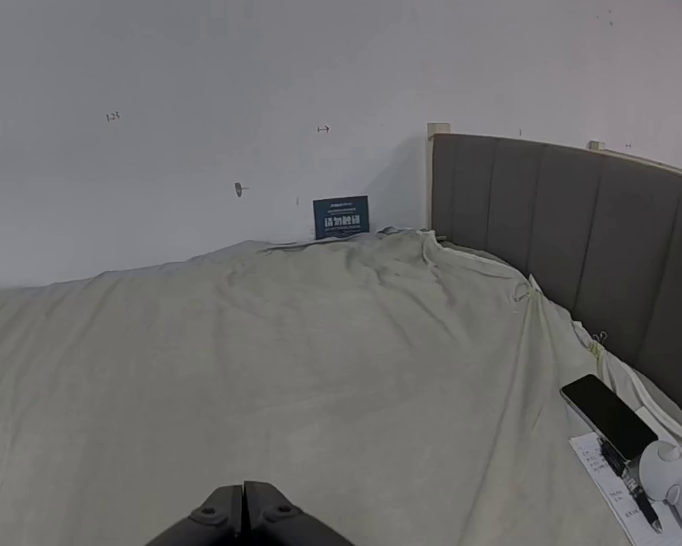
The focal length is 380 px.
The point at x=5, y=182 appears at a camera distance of 87.0 cm.
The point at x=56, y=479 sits 31.2 cm from the camera.
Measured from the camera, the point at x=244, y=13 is 94.2 cm away.
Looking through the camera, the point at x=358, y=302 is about 72.5 cm away.
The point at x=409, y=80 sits 113.6 cm from the camera.
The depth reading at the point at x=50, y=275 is 100.8 cm.
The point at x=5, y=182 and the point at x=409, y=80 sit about 132.2 cm from each other.
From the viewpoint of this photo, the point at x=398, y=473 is 36.8 cm away.
